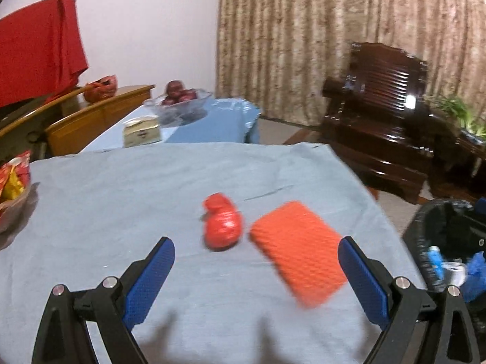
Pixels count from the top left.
deeper of the fruit bowl seen at (179, 99) and the blue-grey tablecloth seen at (118, 212): the fruit bowl
estimated depth of the tissue box seen at (142, 130): 52.1 centimeters
farther from camera (the bin seen at (436, 219) vs the crumpled red wrapper seen at (221, 226)): the bin
point-to-point distance the fruit bowl seen at (179, 99)–the bin seen at (436, 219): 82.8 centimeters
the crumpled red wrapper seen at (221, 226) ↔ the tissue box seen at (142, 130) distance: 43.4 centimeters
